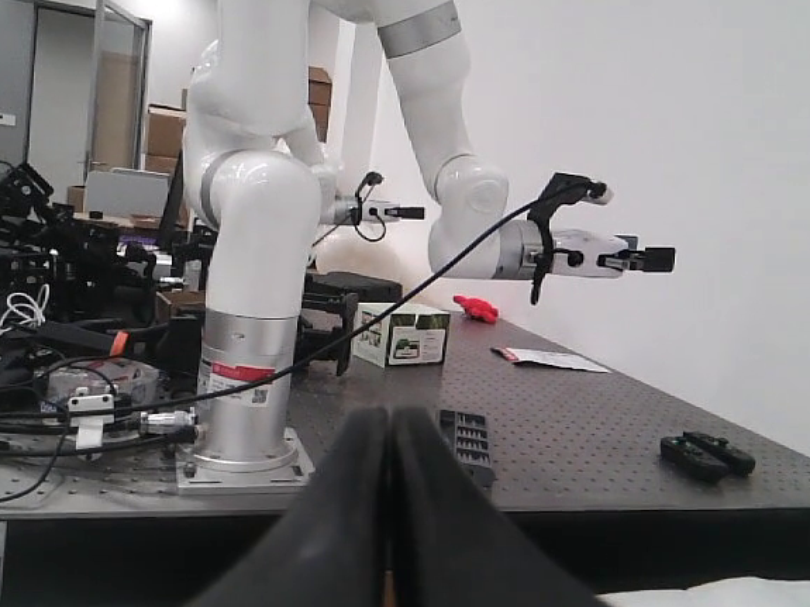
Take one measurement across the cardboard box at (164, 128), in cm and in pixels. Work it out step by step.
Real size: about 29.5 cm
Edge pixels: (161, 155), (168, 107)
Size in the image = sqrt((168 - 161)^2 + (155 - 107)^2) = 49 px
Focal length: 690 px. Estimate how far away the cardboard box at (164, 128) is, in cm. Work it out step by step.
Depth = focal length * real size / size in the image = 690 * 29.5 / 49 = 415.4 cm
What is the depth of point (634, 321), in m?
1.380
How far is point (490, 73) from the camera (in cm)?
202.7
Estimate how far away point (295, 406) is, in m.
0.916
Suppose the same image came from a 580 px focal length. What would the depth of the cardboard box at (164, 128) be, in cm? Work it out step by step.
Depth = focal length * real size / size in the image = 580 * 29.5 / 49 = 349.2 cm
